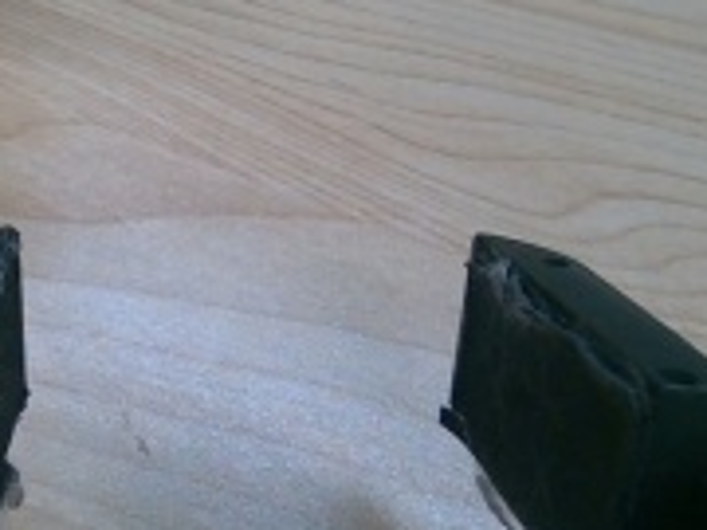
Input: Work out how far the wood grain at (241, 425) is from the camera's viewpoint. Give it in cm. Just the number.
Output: 13.0
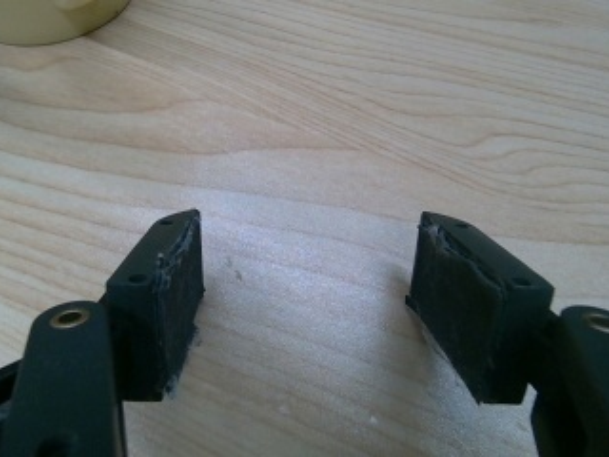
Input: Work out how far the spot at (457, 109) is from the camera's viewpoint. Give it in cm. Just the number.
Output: 14.5
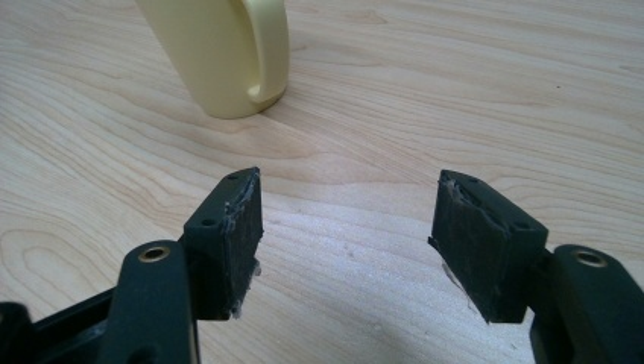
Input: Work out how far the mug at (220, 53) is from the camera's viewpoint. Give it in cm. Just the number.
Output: 17.9
